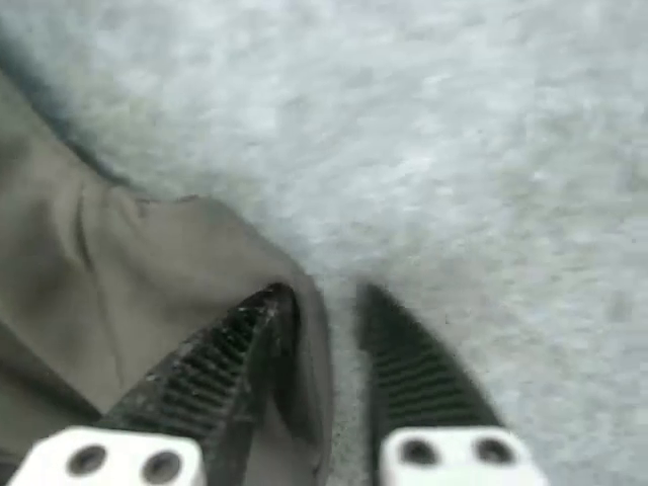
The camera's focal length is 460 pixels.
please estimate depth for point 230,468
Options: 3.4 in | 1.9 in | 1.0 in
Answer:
3.4 in
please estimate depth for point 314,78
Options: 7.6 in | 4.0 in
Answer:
4.0 in
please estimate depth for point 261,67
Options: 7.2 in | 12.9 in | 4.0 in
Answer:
4.0 in
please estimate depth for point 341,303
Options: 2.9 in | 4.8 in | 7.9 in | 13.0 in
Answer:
4.8 in
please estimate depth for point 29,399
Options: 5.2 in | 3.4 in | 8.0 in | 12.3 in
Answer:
5.2 in
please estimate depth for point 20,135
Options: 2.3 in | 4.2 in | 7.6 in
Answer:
4.2 in
